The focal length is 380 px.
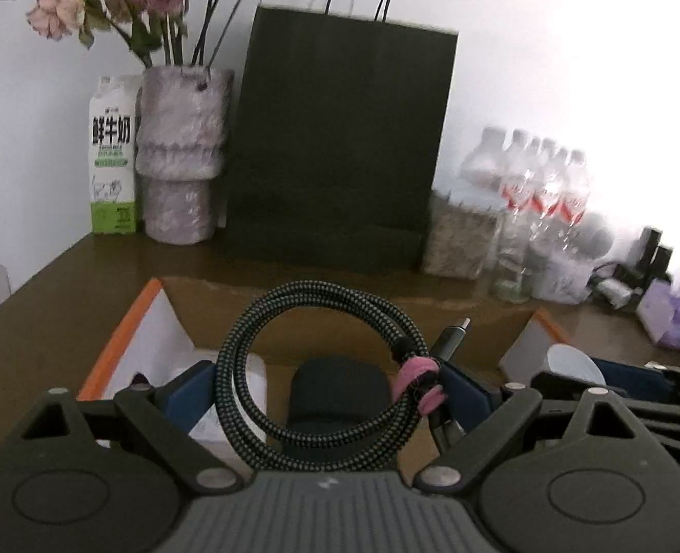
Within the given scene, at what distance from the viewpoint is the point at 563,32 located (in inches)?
18.22

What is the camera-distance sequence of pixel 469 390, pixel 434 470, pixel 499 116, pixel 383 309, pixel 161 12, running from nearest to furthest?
1. pixel 434 470
2. pixel 469 390
3. pixel 383 309
4. pixel 161 12
5. pixel 499 116

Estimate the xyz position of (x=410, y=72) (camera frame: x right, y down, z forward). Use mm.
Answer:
(86, -243, 407)

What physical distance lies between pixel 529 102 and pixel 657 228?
0.440 m

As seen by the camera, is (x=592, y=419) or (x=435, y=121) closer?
(x=592, y=419)

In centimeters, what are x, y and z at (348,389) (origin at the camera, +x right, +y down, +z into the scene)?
(0.6, 7.9, 26.1)

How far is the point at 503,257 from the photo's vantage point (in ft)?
1.673

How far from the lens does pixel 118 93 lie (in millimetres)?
418

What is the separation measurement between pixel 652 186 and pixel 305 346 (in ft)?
2.525

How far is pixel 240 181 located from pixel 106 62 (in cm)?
34.3

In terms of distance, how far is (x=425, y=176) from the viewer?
0.458 m

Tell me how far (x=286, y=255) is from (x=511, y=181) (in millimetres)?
357

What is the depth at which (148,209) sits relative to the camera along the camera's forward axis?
0.489 metres

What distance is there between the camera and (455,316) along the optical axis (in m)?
0.313

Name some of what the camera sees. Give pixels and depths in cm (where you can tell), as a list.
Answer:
- black pouch (337, 392): 25.6 cm
- milk carton (111, 159): 45.2 cm
- coiled black braided cable (332, 294)
- black paper bag (337, 143): 44.5 cm
- pink tie (409, 372)
- open orange cardboard box (120, 338): 20.1 cm

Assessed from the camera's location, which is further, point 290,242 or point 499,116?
point 499,116

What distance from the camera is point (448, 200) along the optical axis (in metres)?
0.475

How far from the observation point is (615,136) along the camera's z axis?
21.29 inches
